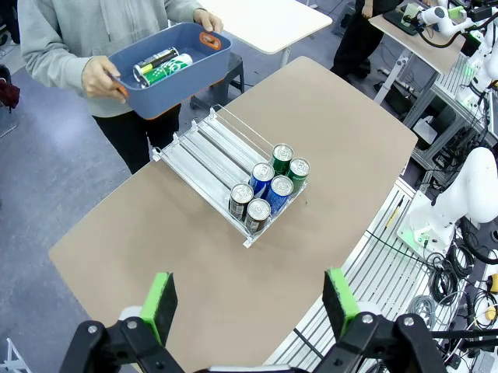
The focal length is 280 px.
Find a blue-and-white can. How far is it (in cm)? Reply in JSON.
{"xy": [281, 189], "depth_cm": 62.3}
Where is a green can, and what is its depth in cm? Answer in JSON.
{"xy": [298, 172], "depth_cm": 64.8}
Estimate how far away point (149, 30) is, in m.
0.664
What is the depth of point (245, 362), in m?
0.570
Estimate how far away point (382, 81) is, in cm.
247.1
